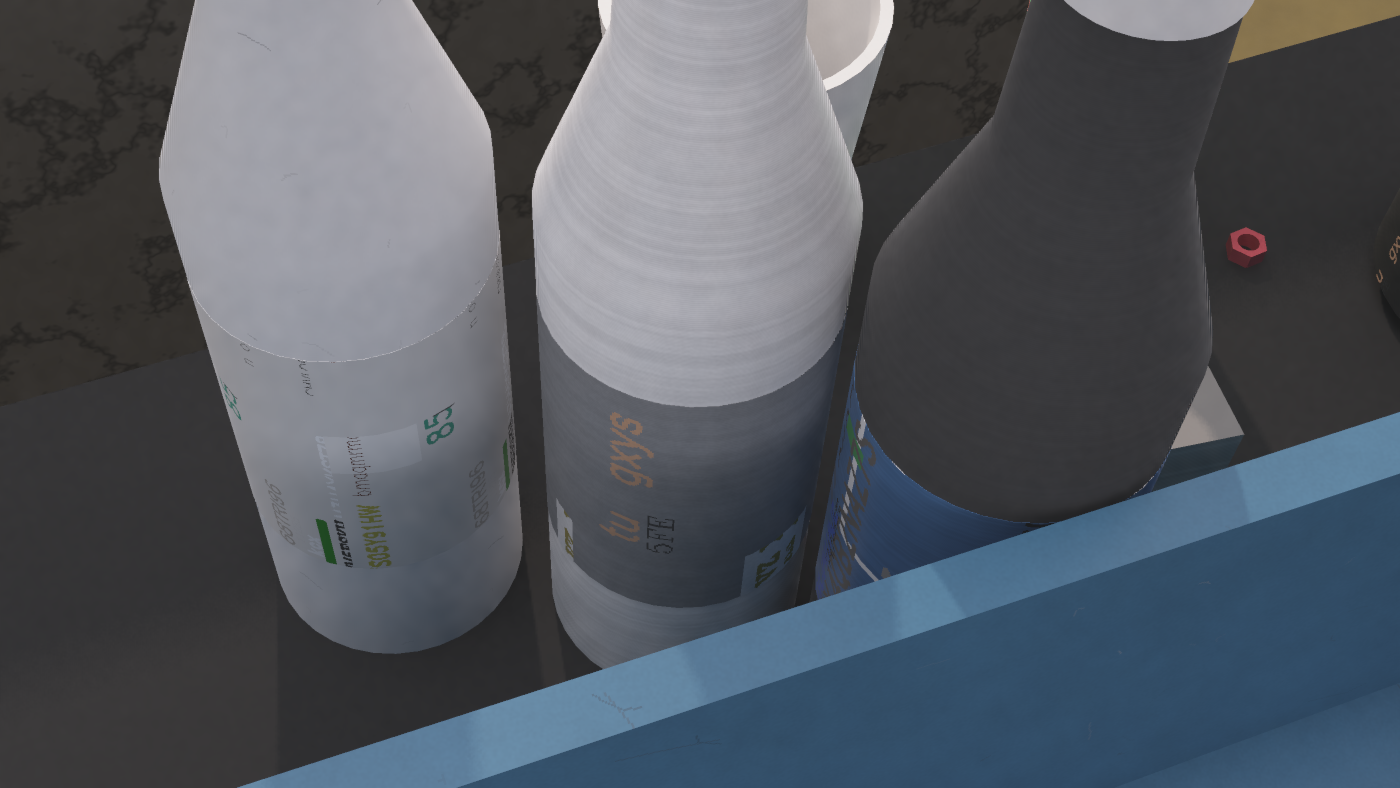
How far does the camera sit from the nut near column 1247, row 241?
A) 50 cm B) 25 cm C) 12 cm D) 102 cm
A

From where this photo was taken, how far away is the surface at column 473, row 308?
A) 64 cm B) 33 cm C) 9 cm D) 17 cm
B

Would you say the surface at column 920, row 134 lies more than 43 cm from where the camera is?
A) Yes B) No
A

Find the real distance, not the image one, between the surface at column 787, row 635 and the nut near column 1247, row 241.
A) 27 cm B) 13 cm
A

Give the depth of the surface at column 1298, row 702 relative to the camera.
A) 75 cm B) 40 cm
B

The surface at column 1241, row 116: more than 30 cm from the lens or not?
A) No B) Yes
B

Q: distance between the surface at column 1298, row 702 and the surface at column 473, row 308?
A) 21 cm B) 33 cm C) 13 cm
A

